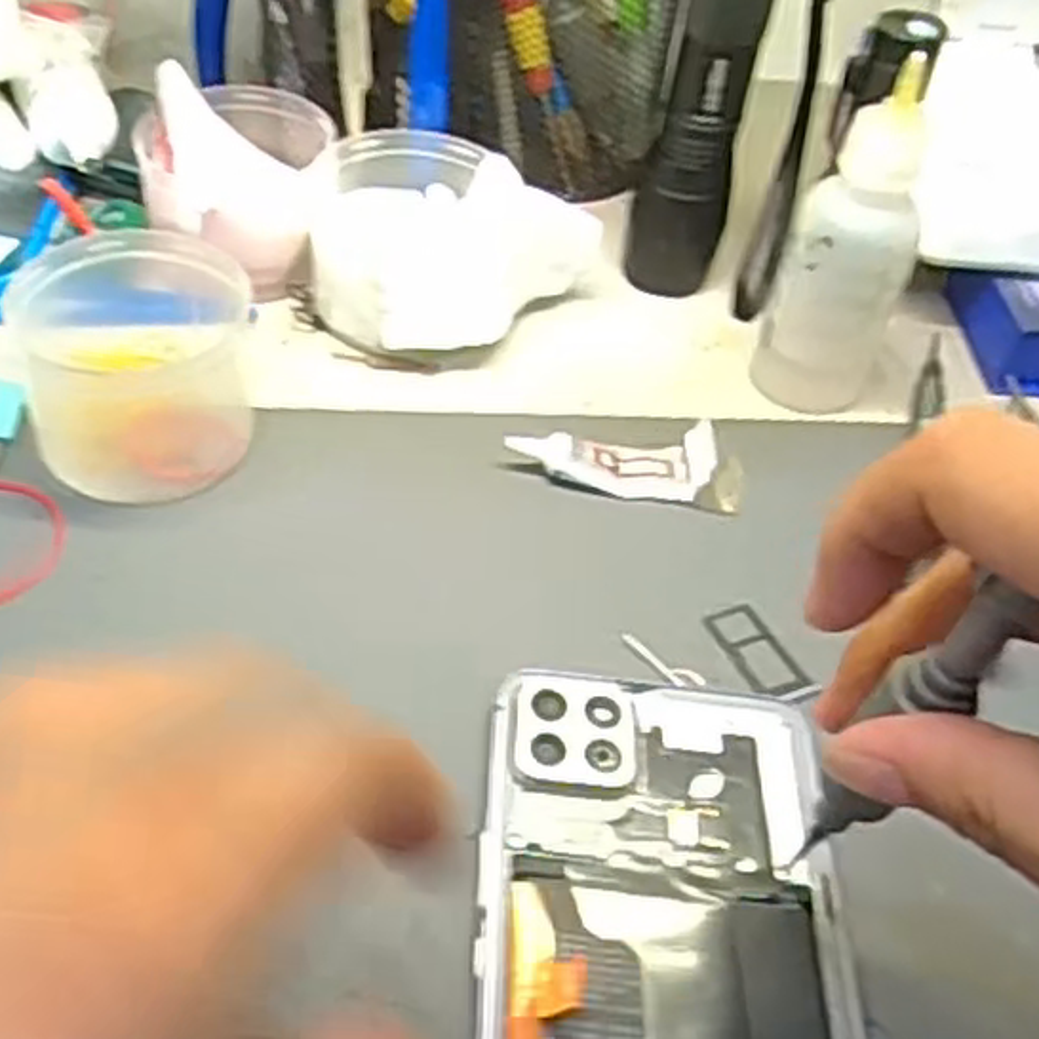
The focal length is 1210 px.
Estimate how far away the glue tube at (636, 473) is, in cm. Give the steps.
Edges: (504, 437), (742, 472)
Physical size ≈ 6.9 cm
Size in pixels = √((742 − 504)² + (472 − 437)²) = 241 px
Distance from the camera = focal length × physical size ÷ size in pixels = 1210 × 6.9 ÷ 241 = 34.6 cm
